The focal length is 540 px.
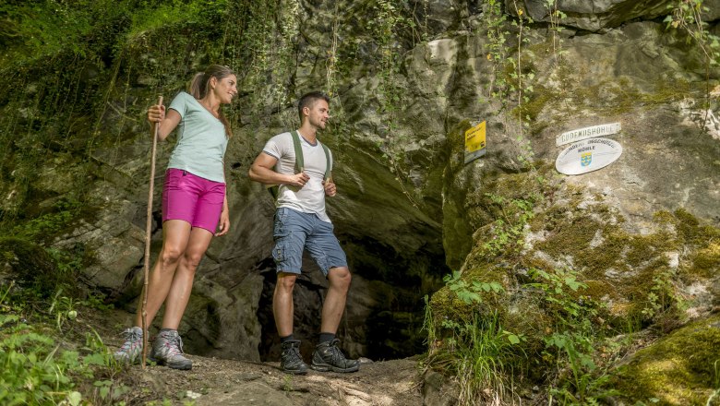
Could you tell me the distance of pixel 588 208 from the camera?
12.6 ft

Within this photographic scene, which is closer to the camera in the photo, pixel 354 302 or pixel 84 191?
pixel 84 191

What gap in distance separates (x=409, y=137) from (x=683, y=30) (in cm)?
255

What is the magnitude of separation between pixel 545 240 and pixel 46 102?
616 cm

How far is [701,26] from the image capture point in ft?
12.0

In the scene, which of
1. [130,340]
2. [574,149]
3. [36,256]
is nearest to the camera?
[130,340]

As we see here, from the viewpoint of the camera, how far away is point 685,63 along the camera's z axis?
4449 mm

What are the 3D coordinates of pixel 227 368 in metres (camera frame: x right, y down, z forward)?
(-0.93, 1.16, 3.79)

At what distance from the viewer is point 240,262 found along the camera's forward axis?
7254 mm

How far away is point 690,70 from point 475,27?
1883mm

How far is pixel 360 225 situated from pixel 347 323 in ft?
5.19

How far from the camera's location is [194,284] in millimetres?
6789

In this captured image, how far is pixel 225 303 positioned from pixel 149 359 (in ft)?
12.5

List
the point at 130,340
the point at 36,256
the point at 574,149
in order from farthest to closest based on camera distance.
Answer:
1. the point at 36,256
2. the point at 574,149
3. the point at 130,340

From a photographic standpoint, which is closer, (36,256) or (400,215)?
(36,256)

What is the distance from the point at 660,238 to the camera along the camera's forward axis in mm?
3541

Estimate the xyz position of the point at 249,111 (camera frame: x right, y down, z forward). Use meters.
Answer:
(-1.30, -1.08, 6.41)

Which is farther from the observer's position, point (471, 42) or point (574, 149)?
point (471, 42)

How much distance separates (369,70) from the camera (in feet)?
19.1

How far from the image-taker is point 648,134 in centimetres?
399

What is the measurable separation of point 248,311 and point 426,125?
3727 millimetres

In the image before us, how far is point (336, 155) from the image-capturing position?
20.4 ft

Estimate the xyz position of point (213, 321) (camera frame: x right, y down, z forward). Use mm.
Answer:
(-1862, 1510, 6902)
